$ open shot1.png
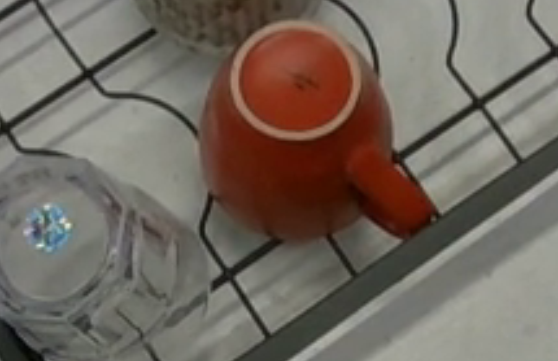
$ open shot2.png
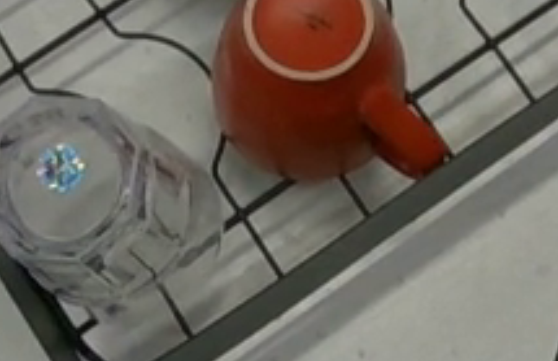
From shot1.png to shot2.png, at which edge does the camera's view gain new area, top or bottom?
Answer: Bottom
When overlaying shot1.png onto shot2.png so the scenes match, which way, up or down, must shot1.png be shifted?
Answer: Up
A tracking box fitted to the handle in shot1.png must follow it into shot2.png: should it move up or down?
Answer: Up
